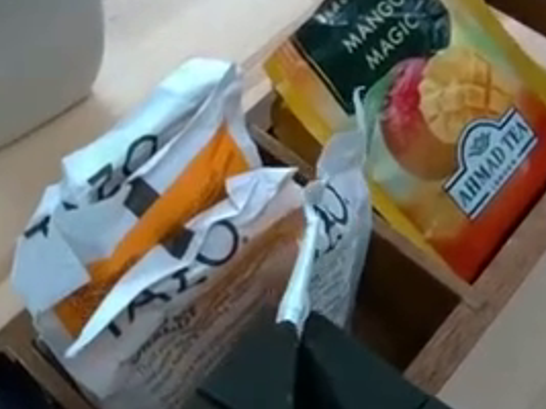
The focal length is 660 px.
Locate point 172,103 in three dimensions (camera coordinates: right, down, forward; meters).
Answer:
(-0.020, -0.020, 0.133)

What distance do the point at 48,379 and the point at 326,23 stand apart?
0.106 m

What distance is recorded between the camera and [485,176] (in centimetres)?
17.1

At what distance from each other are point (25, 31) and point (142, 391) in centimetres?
11.6

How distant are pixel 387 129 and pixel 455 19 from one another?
4.0 cm

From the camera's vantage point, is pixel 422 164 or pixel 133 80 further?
pixel 133 80

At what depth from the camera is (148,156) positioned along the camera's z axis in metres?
0.128

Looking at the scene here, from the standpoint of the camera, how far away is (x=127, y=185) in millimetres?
123

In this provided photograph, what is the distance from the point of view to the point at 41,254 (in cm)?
11.7

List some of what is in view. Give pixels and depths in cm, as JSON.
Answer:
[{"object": "wooden tray", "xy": [514, 275], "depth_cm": 15.9}, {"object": "yellow mango sachets", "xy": [432, 91], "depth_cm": 17.2}]

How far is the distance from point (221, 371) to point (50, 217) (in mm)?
57

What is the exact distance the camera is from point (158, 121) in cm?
13.0

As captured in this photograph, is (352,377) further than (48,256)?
No

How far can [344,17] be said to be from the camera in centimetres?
16.9

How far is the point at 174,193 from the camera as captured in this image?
0.127m

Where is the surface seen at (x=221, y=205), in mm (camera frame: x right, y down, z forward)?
(-10, 0, 127)

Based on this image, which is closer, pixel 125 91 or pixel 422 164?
pixel 422 164

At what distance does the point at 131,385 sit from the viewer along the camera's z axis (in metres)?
0.117
